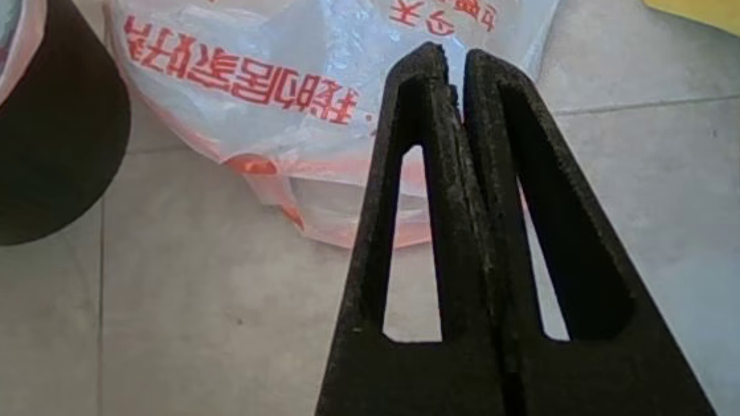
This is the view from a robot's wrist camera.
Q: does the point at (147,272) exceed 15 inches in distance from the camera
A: yes
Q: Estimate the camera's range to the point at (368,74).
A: 22.4 inches
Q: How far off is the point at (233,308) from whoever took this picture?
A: 25.5 inches
